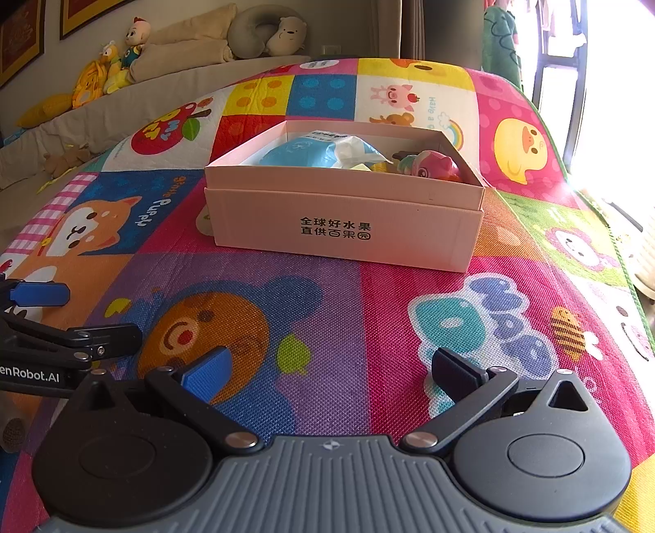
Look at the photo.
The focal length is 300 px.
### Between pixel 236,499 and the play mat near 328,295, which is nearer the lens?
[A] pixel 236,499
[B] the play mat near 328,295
[A] pixel 236,499

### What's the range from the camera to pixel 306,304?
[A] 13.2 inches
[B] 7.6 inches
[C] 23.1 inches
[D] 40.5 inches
[B] 7.6 inches

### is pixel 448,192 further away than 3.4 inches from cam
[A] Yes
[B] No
[A] Yes

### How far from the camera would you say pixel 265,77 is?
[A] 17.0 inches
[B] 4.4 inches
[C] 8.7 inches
[A] 17.0 inches

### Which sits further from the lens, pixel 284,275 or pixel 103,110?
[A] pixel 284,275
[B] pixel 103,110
[B] pixel 103,110

